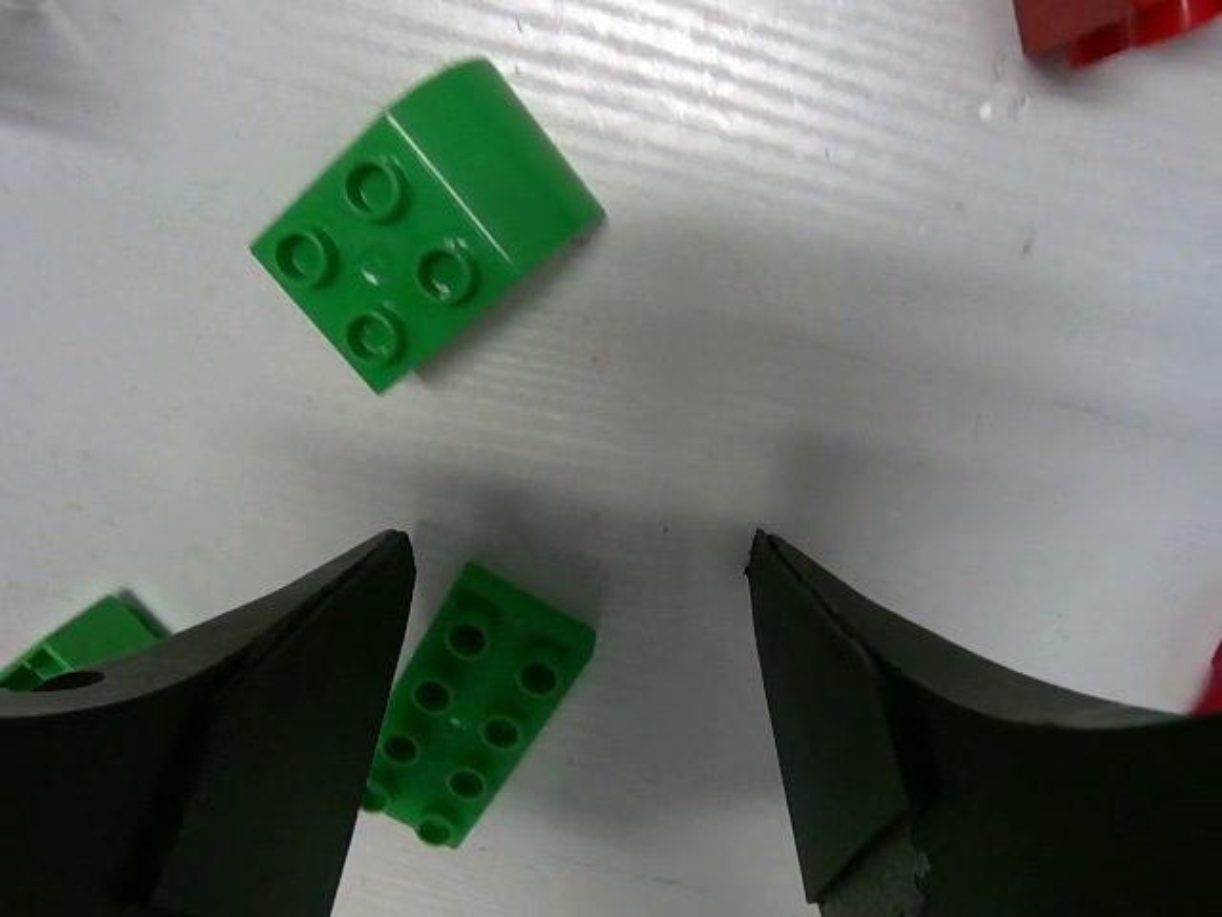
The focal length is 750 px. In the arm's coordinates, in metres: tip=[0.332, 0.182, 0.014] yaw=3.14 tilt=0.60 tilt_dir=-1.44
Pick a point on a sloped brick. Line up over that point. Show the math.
Sloped brick: pixel (424, 220)
Going straight down, the gripper lands at: (582, 546)
Offset right in the picture ~ -0.021 m
Offset up in the picture ~ 0.063 m
Picture right, in the arm's axes = (cos(yaw), sin(yaw)) = (cos(3.14), sin(3.14)) = (-1.000, 0.002)
Picture up, in the arm's axes = (-sin(yaw), cos(yaw)) = (-0.002, -1.000)
Move = offset right * picture right + offset up * picture up = -0.021 * (-1.000, 0.002) + 0.063 * (-0.002, -1.000) = (0.021, -0.063) m
Target = tip + move = (0.332, 0.182) + (0.021, -0.063) = (0.353, 0.119) m
Length of the move = sqrt(0.021**2 + (-0.063)**2) = 0.066 m
Lined up already (within 0.02 m)? 0.066 >= 0.02, so no
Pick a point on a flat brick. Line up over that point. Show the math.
Flat brick: pixel (478, 703)
Going straight down, the gripper lands at: (582, 546)
Offset right in the picture ~ -0.021 m
Offset up in the picture ~ -0.033 m
Picture right, in the arm's axes = (cos(yaw), sin(yaw)) = (cos(3.14), sin(3.14)) = (-1.000, 0.002)
Picture up, in the arm's axes = (-sin(yaw), cos(yaw)) = (-0.002, -1.000)
Move = offset right * picture right + offset up * picture up = -0.021 * (-1.000, 0.002) + (-0.033) * (-0.002, -1.000) = (0.021, 0.033) m
Target = tip + move = (0.332, 0.182) + (0.021, 0.033) = (0.353, 0.215) m
Length of the move = sqrt(0.021**2 + 0.033**2) = 0.039 m
Lined up already (within 0.02 m)? 0.039 >= 0.02, so no
